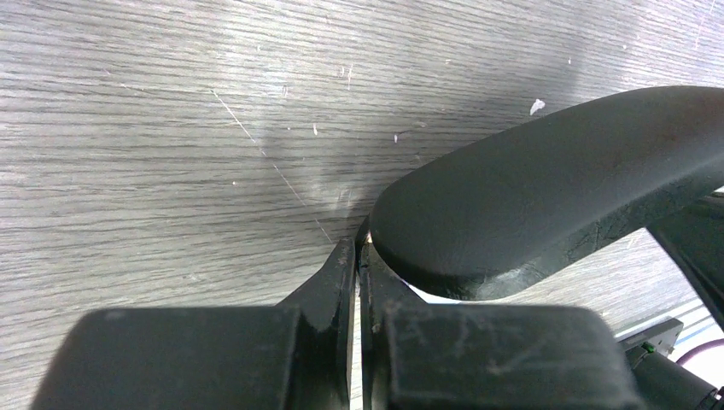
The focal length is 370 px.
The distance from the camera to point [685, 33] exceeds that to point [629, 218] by 12.1 centimetres.
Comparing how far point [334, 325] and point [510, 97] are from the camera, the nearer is point [334, 325].
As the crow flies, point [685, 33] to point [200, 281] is 29.6 centimetres.
